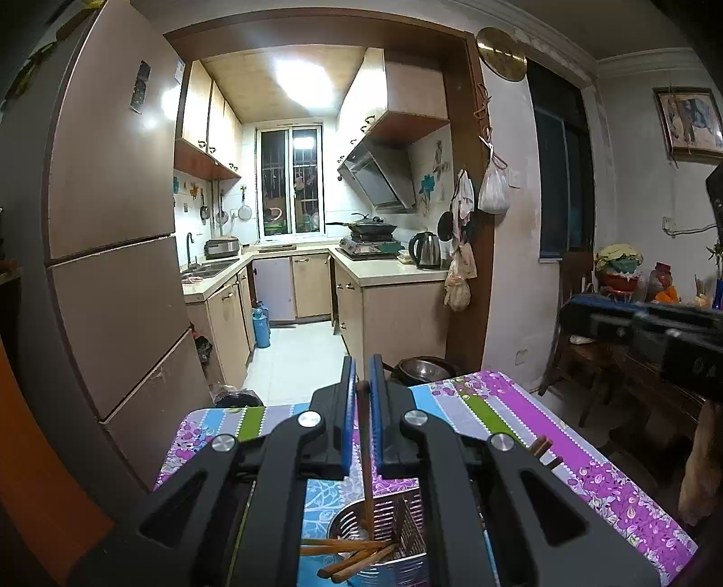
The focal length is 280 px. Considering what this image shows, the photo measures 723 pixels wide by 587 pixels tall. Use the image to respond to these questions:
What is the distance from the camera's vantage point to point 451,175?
1.381m

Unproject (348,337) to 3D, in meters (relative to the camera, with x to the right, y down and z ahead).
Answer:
(-0.109, 0.286, 2.048)

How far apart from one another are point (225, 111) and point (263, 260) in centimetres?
150.6

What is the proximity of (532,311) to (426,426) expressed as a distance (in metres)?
1.583

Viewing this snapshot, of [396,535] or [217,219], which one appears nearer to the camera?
[396,535]

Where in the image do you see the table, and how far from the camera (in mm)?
[520,407], 484 mm

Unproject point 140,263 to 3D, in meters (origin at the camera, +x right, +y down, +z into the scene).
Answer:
(-0.594, -0.096, 0.560)

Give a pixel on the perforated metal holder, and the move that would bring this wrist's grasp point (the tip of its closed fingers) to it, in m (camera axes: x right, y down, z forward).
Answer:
(384, 533), offset (0.026, 0.245, 0.111)

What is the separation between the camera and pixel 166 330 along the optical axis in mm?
689

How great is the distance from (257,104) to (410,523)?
9.833 feet

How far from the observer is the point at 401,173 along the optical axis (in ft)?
6.045

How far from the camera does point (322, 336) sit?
2.566 m

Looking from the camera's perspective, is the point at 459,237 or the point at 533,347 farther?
the point at 533,347

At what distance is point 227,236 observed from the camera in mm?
2594

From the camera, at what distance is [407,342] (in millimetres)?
1532

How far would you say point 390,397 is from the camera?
0.092m

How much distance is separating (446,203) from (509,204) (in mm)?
440

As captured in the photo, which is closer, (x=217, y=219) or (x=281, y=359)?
(x=281, y=359)

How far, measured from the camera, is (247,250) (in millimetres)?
2730
